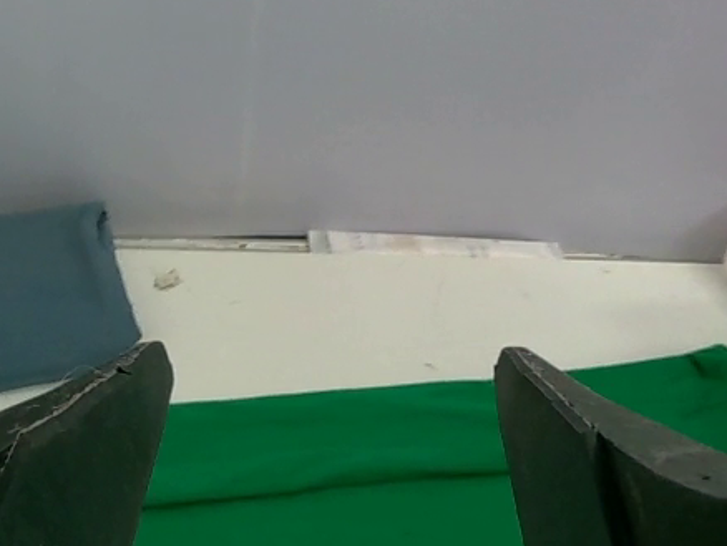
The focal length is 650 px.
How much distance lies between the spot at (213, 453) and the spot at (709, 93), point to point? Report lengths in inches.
about 25.9 in

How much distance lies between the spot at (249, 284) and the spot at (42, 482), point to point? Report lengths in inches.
about 22.3 in

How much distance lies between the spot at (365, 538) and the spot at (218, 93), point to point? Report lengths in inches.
about 16.8 in

